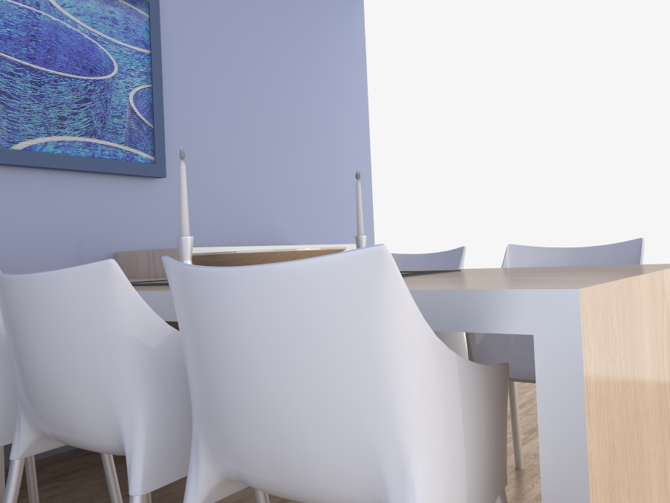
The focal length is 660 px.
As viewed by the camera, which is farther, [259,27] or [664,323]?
[259,27]

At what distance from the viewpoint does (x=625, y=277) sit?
46.0 inches

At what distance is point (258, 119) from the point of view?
3.84m

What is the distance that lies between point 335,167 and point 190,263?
291cm

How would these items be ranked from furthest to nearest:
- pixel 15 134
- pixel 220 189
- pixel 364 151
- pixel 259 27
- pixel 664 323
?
pixel 364 151 → pixel 259 27 → pixel 220 189 → pixel 15 134 → pixel 664 323

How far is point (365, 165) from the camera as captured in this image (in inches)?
186

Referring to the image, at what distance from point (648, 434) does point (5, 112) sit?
2.47 metres

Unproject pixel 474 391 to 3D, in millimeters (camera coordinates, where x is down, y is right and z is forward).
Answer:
(211, 211, 1000)

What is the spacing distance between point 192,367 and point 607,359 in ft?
2.13

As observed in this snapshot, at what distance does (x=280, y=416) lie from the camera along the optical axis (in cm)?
92

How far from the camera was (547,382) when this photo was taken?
954 mm

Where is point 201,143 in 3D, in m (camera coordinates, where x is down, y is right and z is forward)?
(-0.57, -0.71, 3.48)

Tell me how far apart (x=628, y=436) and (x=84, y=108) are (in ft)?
8.31

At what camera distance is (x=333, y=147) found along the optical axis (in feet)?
14.5

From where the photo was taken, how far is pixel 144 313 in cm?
122

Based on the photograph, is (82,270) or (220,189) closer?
(82,270)

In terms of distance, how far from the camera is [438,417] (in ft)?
2.98

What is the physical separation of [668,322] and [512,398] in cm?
90

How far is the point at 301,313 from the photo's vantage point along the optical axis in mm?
868

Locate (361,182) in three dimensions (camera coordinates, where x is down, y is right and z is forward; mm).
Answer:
(-491, 187, 4670)

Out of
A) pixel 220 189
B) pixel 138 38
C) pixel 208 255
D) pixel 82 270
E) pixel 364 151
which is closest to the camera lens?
pixel 82 270

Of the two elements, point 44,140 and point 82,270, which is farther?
point 44,140

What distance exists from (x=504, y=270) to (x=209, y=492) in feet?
3.31
